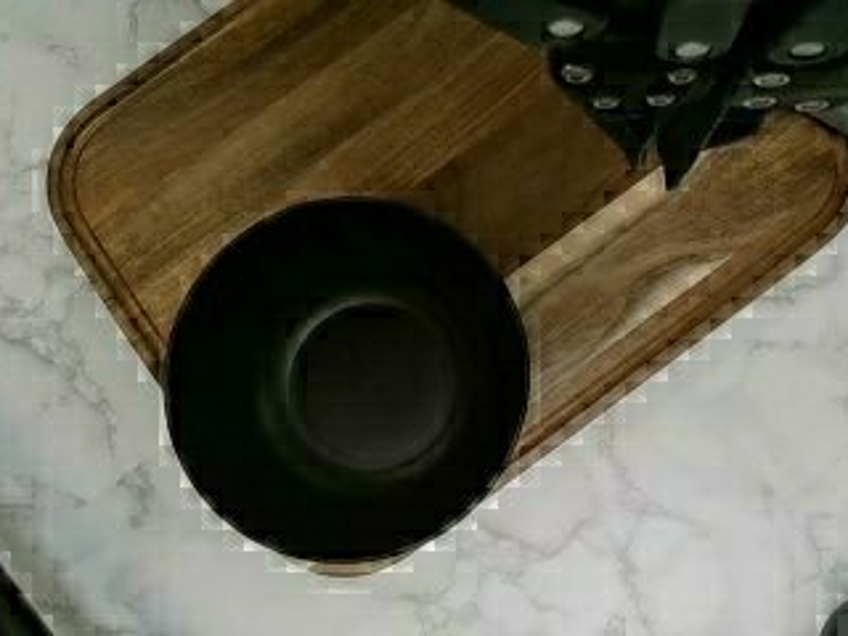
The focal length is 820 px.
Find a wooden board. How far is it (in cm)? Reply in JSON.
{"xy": [314, 99], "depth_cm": 46.8}
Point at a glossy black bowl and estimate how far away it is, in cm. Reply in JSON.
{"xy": [348, 361], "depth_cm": 44.0}
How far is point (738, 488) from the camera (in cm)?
44.2
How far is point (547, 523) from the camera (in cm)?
44.2
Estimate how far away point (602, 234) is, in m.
0.451
